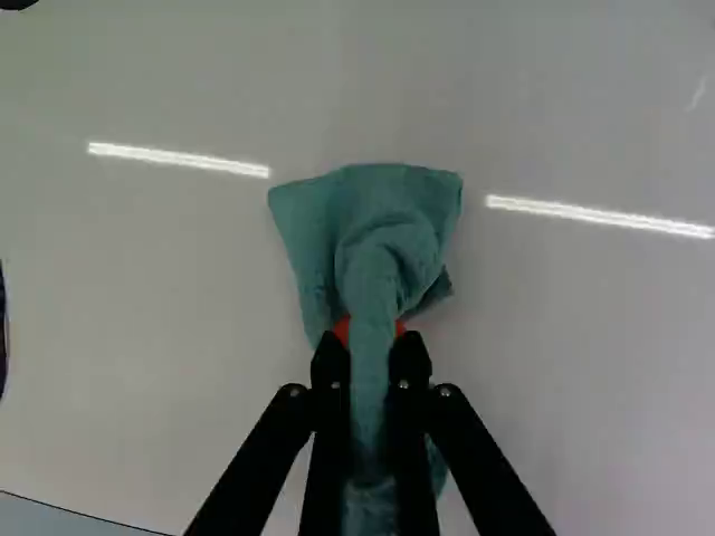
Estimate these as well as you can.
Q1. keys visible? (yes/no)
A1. no

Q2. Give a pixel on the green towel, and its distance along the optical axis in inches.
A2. column 385, row 222, 6.1 inches

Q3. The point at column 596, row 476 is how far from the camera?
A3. 7.7 inches

